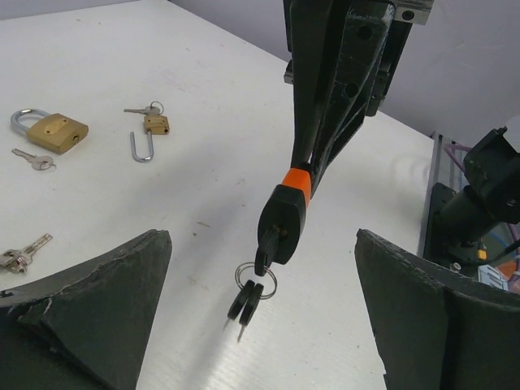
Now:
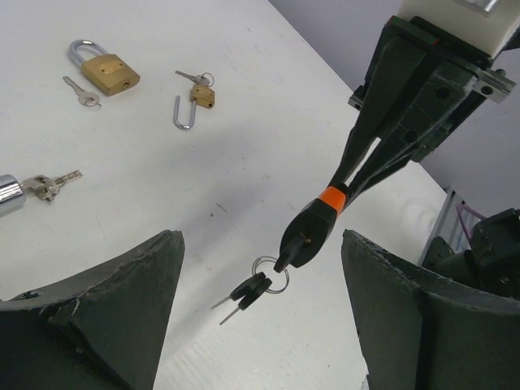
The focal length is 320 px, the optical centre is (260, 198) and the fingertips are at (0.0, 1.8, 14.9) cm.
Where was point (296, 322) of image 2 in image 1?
[312, 313]
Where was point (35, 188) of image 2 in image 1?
[4, 263]
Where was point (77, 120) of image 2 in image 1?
[35, 186]
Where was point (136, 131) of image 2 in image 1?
[98, 178]
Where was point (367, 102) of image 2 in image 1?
[295, 72]
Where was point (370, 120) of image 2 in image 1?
[306, 88]
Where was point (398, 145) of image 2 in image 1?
[342, 102]
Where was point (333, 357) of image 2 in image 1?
[360, 337]
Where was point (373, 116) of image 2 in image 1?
[307, 83]
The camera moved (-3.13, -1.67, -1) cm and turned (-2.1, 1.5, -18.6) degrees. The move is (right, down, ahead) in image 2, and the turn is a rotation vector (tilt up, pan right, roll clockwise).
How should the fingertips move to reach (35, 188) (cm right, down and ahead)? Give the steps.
Same point in image 1: (4, 263)
Lens distortion: small
Without the rotation = (4, 263) rotated by (2.1, -1.5, 18.6) degrees = (-15, 165)
Parallax in x = -15 - 35 = -50 px
Pixels from centre = -15 - 260 = -275 px
Depth = (focal length · move right - pixels from centre · move ahead) / parallax = (320 · (-3.13) - (-275) · (-1)) / (-50) = (-1001.6 - 275) / (-50) = -1276.6 / (-50) = 25.5 cm
Right of the camera ≈ -18.2 cm
Down from the camera ≈ -0.8 cm
From the fingertips = (right, down, depth) - fingertips = (-18.2, -0.8, 25.5) - (0.0, 1.8, 14.9) = (-18.2, -2.6, 10.6) cm
Between the fingers? no
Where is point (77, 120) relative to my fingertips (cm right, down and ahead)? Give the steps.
Same point in image 1: (35, 186)
Lens distortion: small
Without the rotation = (35, 186) rotated by (2.1, -1.5, 18.6) degrees = (39, 100)
Parallax in x = 39 - 77 = -38 px
Pixels from centre = 39 - 260 = -221 px
Depth = (focal length · move right - pixels from centre · move ahead) / parallax = (320 · (-3.13) - (-221) · (-1)) / (-38) = (-1001.6 - 221) / (-38) = -1222.6 / (-38) = 32.2 cm
Right of the camera ≈ -18.7 cm
Down from the camera ≈ -7.9 cm
From the fingertips = (right, down, depth) - fingertips = (-18.7, -7.9, 32.2) - (0.0, 1.8, 14.9) = (-18.7, -9.7, 17.3) cm
Between the fingers? no
